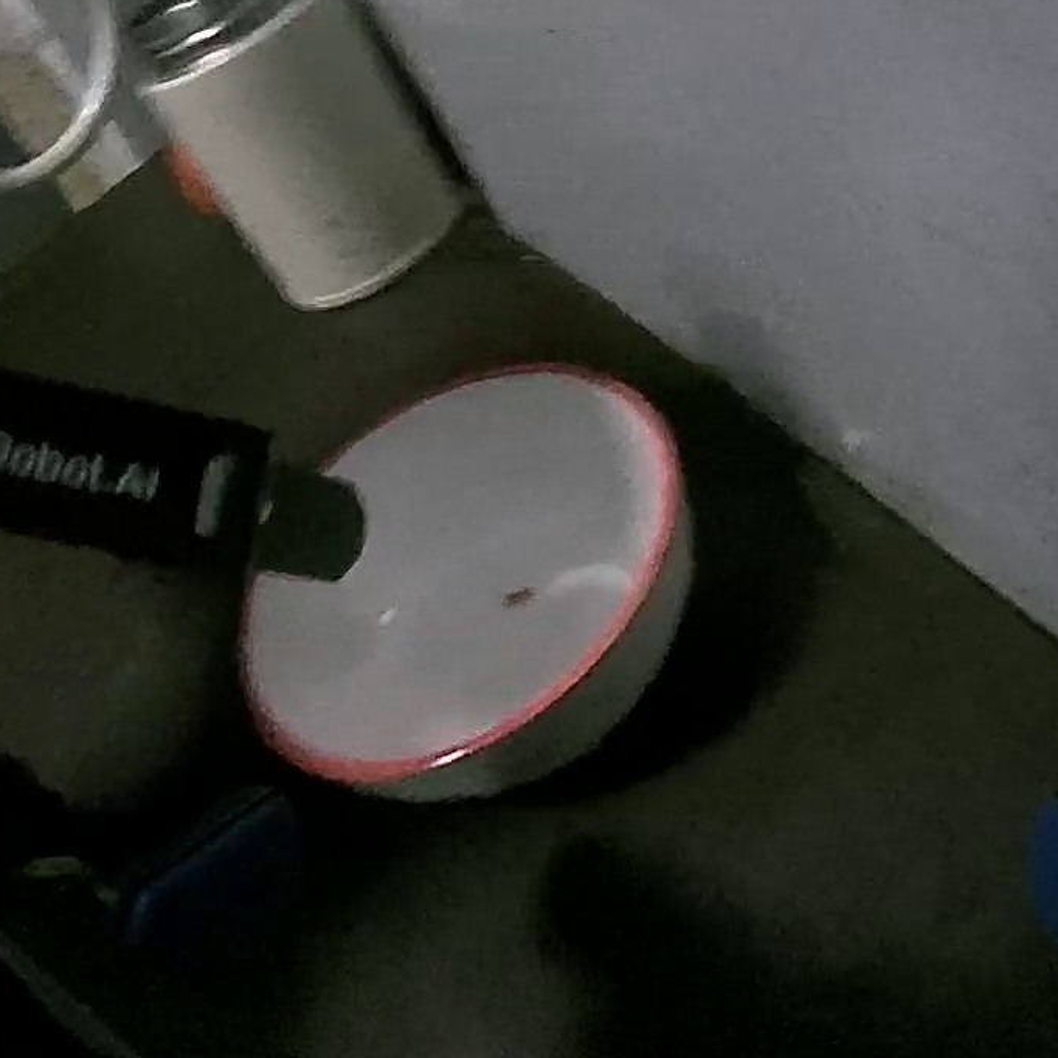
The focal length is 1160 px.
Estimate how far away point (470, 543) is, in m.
0.211
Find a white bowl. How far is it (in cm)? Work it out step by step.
Location: (508, 518)
Edges: (355, 787), (609, 379)
Apparent size = sqrt((609 - 355)^2 + (787 - 379)^2) = 481 px
Physical size ≈ 8.3 cm
Depth = focal length * physical size / apparent size = 1160 * 8.3 / 481 = 20.0 cm
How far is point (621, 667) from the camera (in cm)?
17.5
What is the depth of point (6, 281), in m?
0.492
